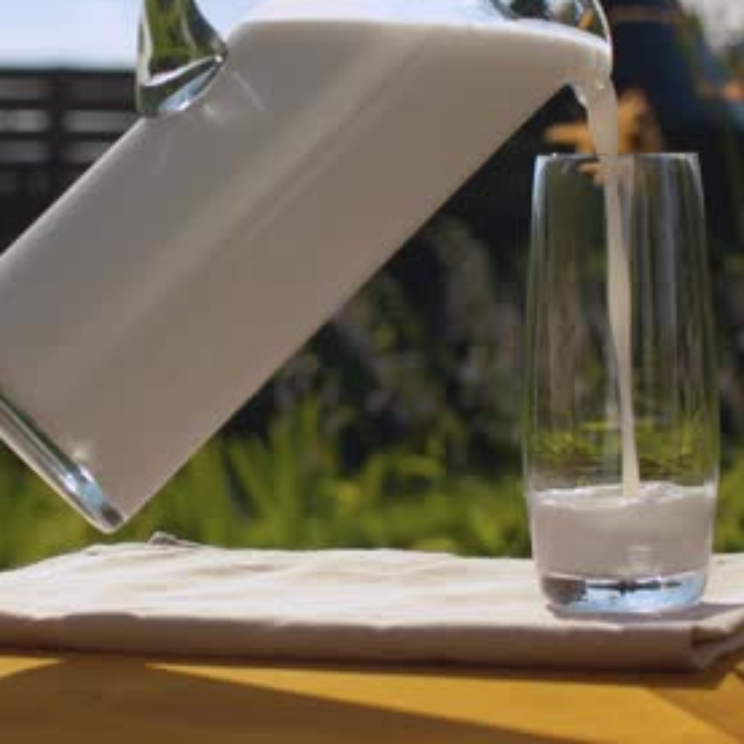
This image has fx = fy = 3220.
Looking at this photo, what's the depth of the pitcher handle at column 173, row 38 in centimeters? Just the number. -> 107.6
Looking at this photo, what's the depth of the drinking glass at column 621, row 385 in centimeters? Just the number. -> 104.5
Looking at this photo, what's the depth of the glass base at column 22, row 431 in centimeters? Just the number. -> 104.3
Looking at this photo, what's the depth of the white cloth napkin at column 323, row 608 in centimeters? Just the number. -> 107.0
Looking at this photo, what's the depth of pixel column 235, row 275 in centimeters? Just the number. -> 105.3
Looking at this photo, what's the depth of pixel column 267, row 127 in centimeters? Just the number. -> 106.5
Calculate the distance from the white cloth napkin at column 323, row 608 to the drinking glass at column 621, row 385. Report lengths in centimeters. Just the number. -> 12.4
